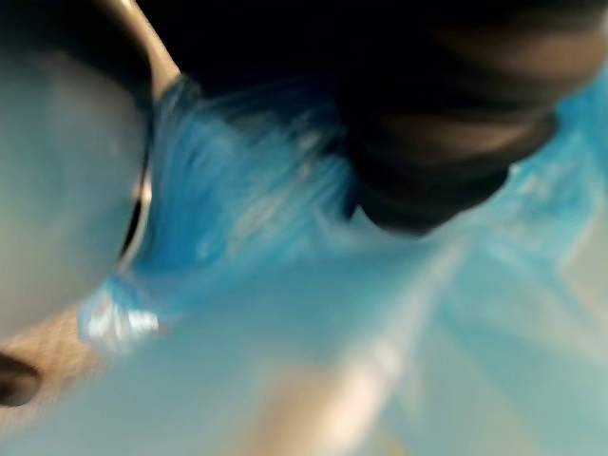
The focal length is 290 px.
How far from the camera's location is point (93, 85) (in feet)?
0.529

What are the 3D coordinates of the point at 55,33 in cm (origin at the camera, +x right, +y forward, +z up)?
(-12.1, 13.3, 9.6)

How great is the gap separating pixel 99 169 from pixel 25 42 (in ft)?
0.256

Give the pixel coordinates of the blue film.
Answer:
(313, 285)

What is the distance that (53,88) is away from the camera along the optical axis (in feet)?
0.474

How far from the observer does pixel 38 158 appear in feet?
0.505

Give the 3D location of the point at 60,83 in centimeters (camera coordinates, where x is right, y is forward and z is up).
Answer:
(-12.9, 14.6, 7.9)

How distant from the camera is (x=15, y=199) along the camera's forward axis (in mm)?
154

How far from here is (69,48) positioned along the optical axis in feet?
0.465

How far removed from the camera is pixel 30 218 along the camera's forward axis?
167mm

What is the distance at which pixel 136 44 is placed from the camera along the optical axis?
170 millimetres

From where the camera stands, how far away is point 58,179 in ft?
0.554
